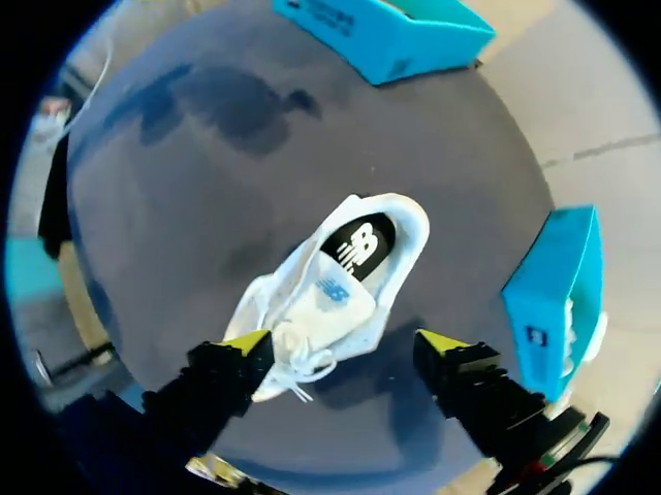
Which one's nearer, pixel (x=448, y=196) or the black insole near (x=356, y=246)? black insole near (x=356, y=246)
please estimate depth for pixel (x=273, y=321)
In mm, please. 166
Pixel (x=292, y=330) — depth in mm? 168
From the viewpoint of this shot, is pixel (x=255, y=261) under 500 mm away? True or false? True
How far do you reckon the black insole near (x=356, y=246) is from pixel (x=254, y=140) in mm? 192
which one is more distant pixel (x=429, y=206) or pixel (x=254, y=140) pixel (x=429, y=206)
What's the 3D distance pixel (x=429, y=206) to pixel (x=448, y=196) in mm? 41
